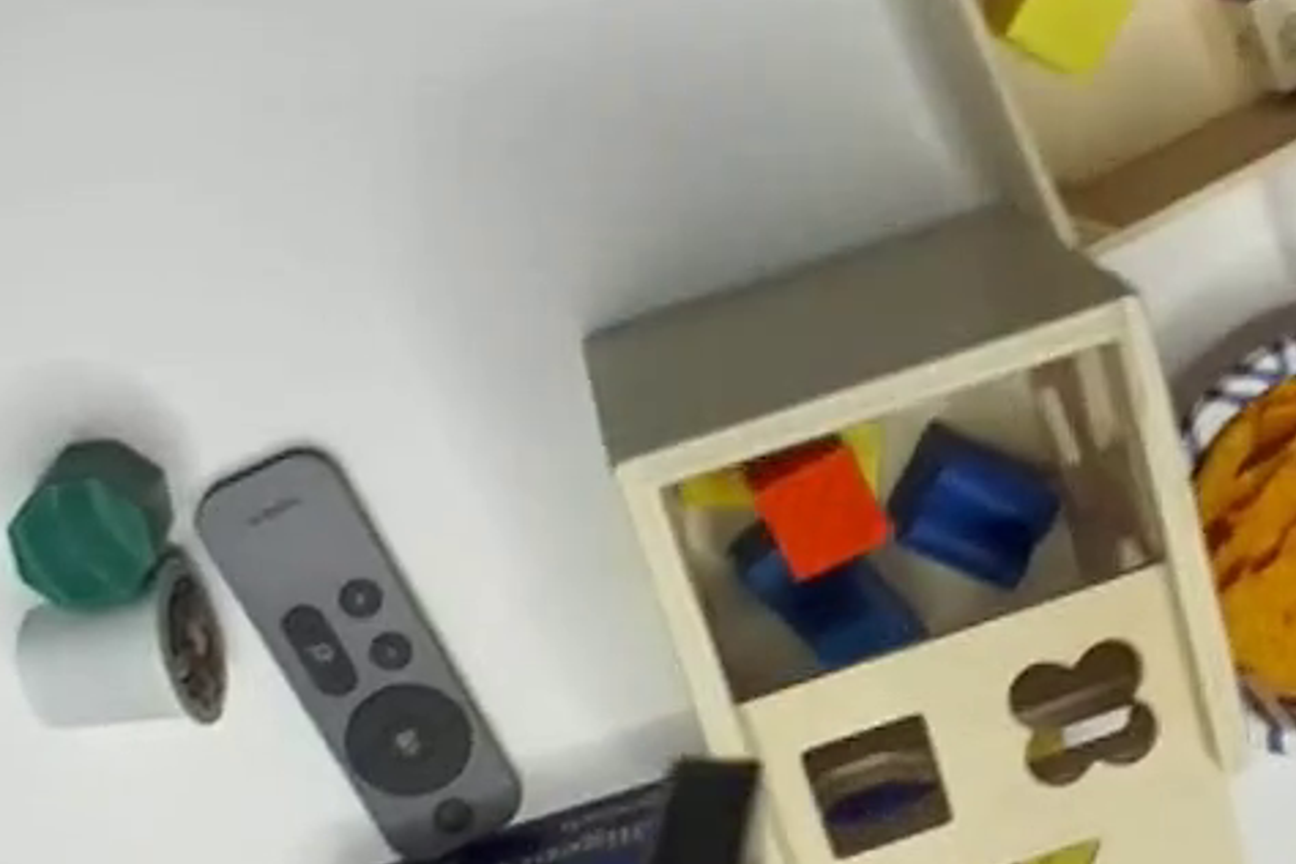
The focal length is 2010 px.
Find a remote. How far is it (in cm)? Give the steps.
Location: (356, 649)
Edges: (243, 466), (472, 832)
Apparent span = sqrt((472 - 243)^2 + (832 - 466)^2) = 432 px
Real span ≈ 13.9 cm
Distance from the camera = focal length * real span / apparent span = 2010 * 13.9 / 432 = 64.7 cm
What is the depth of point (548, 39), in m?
0.583
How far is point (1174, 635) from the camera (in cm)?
54.2
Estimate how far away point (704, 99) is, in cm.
59.9
